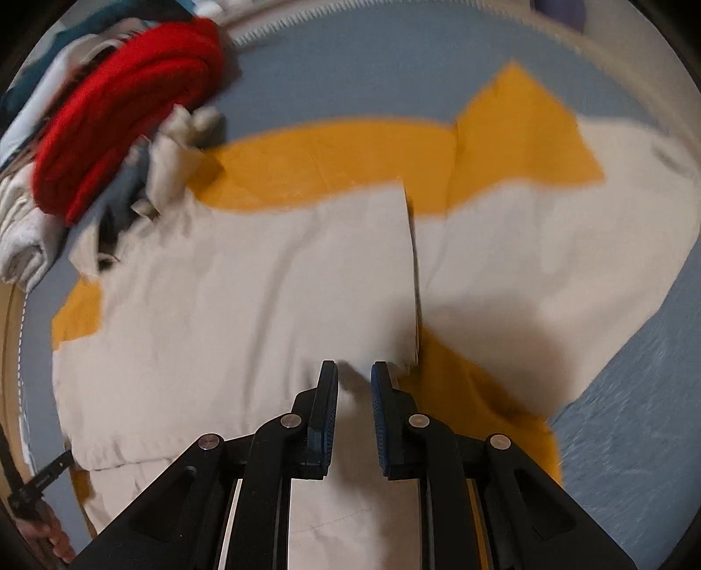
Operator: Which one is less deep in the scene, the spot at pixel (366, 82) or the spot at pixel (276, 264)?
Robot: The spot at pixel (276, 264) sits closer.
Operator: Pick the nearer of the spot at pixel (395, 147) and the spot at pixel (512, 425).
Robot: The spot at pixel (512, 425) is the nearer one.
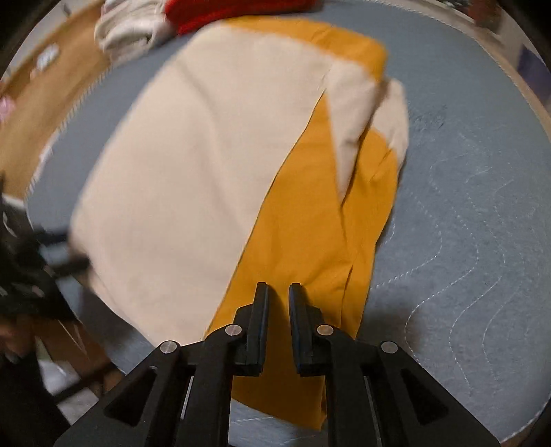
Operator: Which one is less deep in the scene, the spot at pixel (344, 259) or the spot at pixel (190, 60)?
Robot: The spot at pixel (344, 259) sits closer.
Operator: Pick the nearer of the spot at pixel (152, 174) and the spot at pixel (413, 141).
Robot: The spot at pixel (152, 174) is the nearer one.
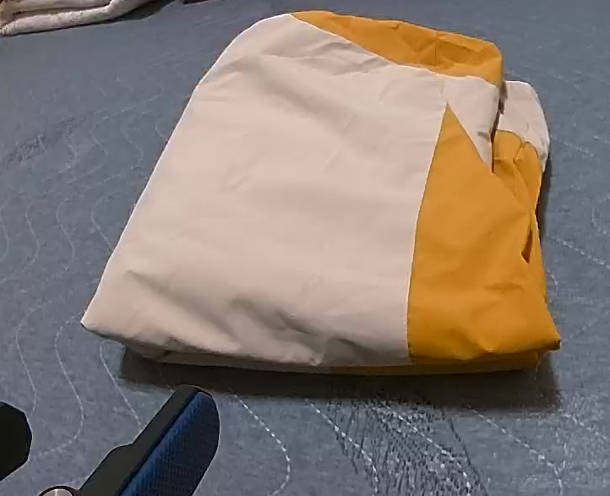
Operator: Which one is less deep in the scene, the spot at pixel (71, 0) or the spot at pixel (344, 391)?
Robot: The spot at pixel (344, 391) sits closer.
Operator: Pick the nearer of the spot at pixel (476, 231) and the spot at pixel (446, 8).
Robot: The spot at pixel (476, 231) is the nearer one.
